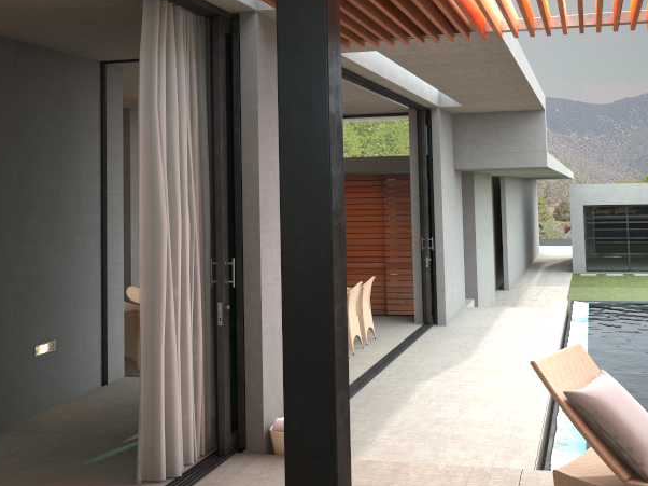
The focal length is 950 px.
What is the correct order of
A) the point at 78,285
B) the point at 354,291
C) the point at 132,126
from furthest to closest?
the point at 132,126
the point at 354,291
the point at 78,285

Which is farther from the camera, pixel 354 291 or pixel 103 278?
pixel 354 291

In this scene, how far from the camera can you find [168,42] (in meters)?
5.96

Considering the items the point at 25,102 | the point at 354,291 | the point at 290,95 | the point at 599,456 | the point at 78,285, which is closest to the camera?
the point at 290,95

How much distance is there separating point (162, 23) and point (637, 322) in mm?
10592

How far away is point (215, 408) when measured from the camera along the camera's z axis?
6634mm

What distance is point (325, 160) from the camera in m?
2.15

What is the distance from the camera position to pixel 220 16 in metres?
6.27

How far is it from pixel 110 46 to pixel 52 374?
274 centimetres

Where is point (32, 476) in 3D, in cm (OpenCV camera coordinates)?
(-179, 142, 605)

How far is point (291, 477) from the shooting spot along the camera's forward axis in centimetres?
221

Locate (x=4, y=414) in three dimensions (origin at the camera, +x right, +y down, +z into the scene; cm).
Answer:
(-241, 128, 737)

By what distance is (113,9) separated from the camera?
6210 millimetres

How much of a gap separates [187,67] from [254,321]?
5.77ft

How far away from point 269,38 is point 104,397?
3547 mm

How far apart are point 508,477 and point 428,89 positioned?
8.27 metres

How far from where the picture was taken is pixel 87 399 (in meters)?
8.26

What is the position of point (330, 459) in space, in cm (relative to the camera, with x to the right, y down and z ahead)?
(1, 47, 219)

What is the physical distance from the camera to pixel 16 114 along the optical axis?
7382mm

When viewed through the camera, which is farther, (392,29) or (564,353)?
(392,29)

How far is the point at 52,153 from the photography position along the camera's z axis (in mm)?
7896

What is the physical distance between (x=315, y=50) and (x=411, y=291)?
17089 millimetres

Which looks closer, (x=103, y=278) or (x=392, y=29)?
(x=392, y=29)
